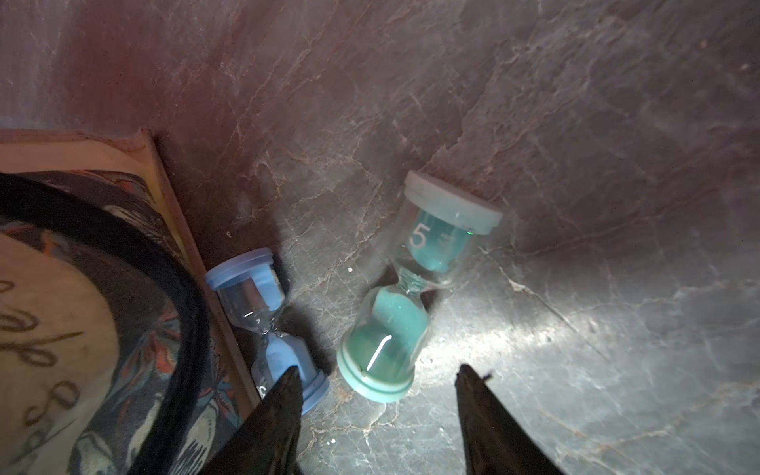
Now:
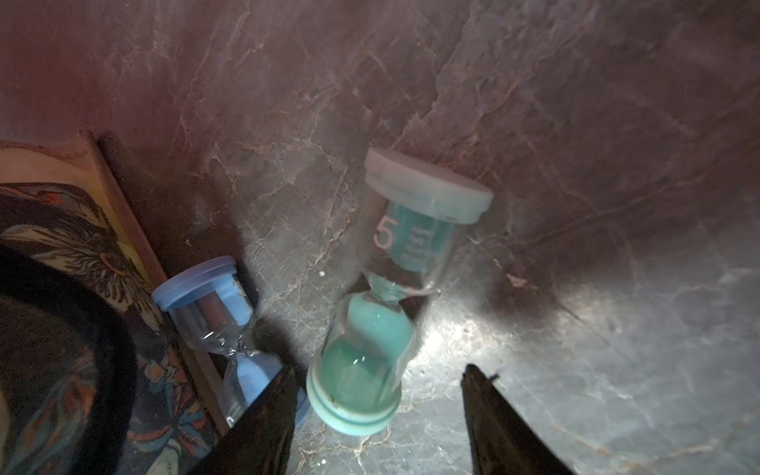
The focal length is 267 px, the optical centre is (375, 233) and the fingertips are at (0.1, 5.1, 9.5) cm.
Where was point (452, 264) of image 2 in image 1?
[464, 268]
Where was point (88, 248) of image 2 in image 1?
[154, 230]
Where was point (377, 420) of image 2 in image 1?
[396, 391]
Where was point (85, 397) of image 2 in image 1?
[158, 350]
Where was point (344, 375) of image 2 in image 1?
[371, 352]
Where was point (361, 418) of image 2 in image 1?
[384, 387]
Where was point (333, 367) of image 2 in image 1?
[361, 344]
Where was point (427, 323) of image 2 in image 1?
[439, 317]
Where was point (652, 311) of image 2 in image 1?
[623, 317]
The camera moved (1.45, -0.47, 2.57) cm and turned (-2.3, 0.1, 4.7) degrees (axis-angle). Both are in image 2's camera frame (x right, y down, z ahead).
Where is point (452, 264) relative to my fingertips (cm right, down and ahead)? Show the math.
Same point in image 1: (464, 268)
Lens distortion: small
With the camera's turn undone = (464, 268) rotated by (2.3, -0.1, -4.7) degrees = (465, 250)
Disparity in y = 250 - 264 = -14 px
Pixels from centre = 250 - 233 = 17 px
Depth = (focal length * move down - pixels from centre * move ahead) / disparity = (267 * (-0.47) - 17 * 2.57) / (-14) = (-125.49 - 43.69) / (-14) = -169.18 / (-14) = 12.1 cm
Right of the camera = (x - centre x) * depth / focal length = (452 - 375) * 12.1 / 267 = 3.5 cm
Down from the camera = (y - centre y) * depth / focal length = (264 - 233) * 12.1 / 267 = 1.4 cm
Offset = (right, down, depth) - fingertips = (3.5, 1.4, 12.1) - (0.1, 5.1, 9.5) = (3.4, -3.7, 2.6) cm
Would closing now pinch that exact spot? no
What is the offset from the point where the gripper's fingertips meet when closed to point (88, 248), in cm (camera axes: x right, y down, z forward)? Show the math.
Same point in image 1: (154, 230)
Lens distortion: small
With the camera's turn undone = (154, 230) rotated by (2.3, -0.1, -4.7) degrees = (153, 237)
Disparity in x = 153 - 88 = 65 px
Pixels from centre = 153 - 375 = -222 px
Depth = (focal length * move right - pixels from centre * move ahead) / disparity = (267 * 1.45 - (-222) * 2.57) / 65 = (387.15 - (-570.54)) / 65 = 957.69 / 65 = 14.7 cm
Right of the camera = (x - centre x) * depth / focal length = (88 - 375) * 14.7 / 267 = -15.8 cm
Down from the camera = (y - centre y) * depth / focal length = (248 - 233) * 14.7 / 267 = 0.8 cm
Offset = (right, down, depth) - fingertips = (-15.8, 0.8, 14.7) - (0.1, 5.1, 9.5) = (-15.9, -4.3, 5.2) cm
Would closing now pinch that exact spot? no
